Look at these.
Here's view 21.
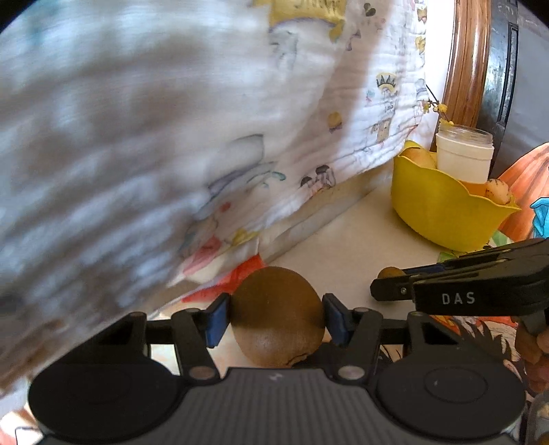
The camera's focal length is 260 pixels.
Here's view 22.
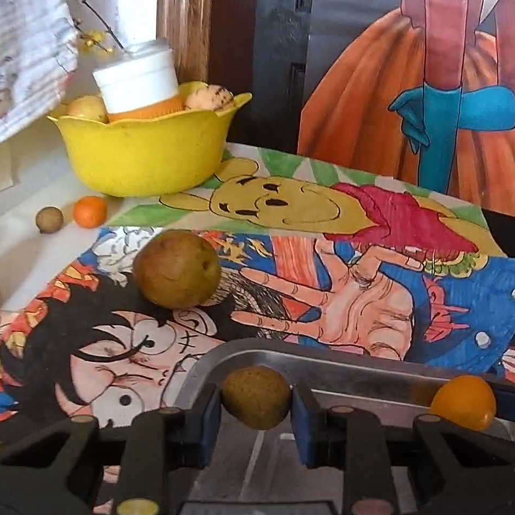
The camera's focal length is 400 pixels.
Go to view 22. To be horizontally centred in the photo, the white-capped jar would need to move right.
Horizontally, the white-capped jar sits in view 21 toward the right.
